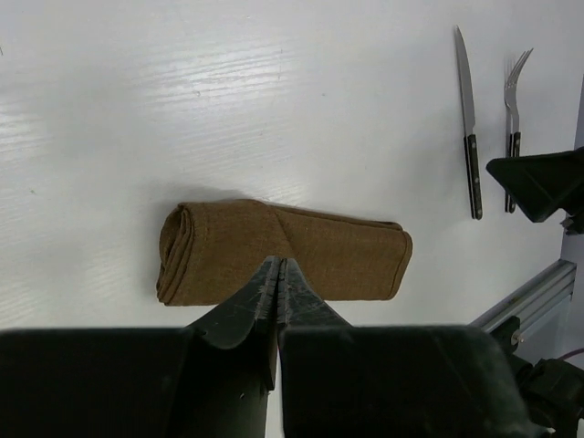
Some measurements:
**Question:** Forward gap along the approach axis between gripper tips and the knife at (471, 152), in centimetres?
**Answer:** About 25.1 centimetres, forward only.

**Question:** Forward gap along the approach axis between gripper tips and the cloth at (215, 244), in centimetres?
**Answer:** About 6.3 centimetres, forward only.

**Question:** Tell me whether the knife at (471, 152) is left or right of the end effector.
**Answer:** Right, no doubt.

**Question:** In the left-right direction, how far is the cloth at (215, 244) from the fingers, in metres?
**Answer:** Estimate: 0.048 metres to the left.

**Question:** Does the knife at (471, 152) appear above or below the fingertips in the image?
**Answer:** In the image, the knife at (471, 152) is above the fingertips.

